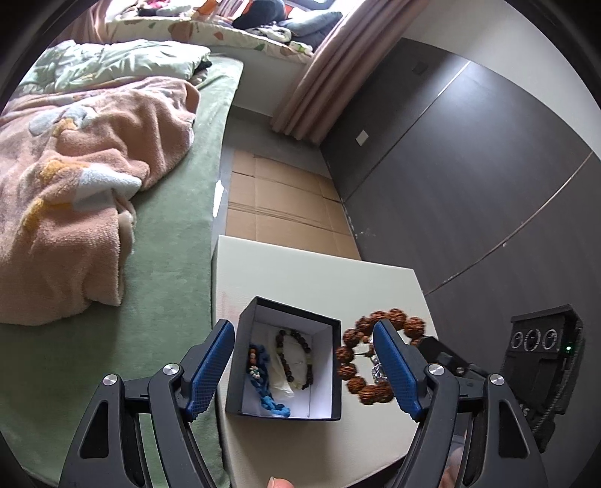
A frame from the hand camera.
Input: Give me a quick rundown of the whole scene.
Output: It's a bedroom seen from a gripper camera, with a bed and rumpled blankets on the left and a dark panelled surface on the right. In front is a pale tabletop with an open box containing bracelets, and a brown beaded bracelet is by the right jaw. Flattened cardboard lies beyond the table, near a pinkish curtain.
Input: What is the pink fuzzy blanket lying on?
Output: It's lying on the bed, over the green sheet.
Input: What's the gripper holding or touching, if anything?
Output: Looks like a brown beaded bracelet, at the right jaw
Input: What distance separates point x=107, y=242 from the camera?
Output: 15.9 centimeters
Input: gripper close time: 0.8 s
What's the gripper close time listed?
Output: 0.8 s
Input: What is the depth value of point x=399, y=444?
Output: 24.6 centimeters
Input: What's the camera depth reading for the cream table at x=319, y=278?
Output: 35.7 centimeters
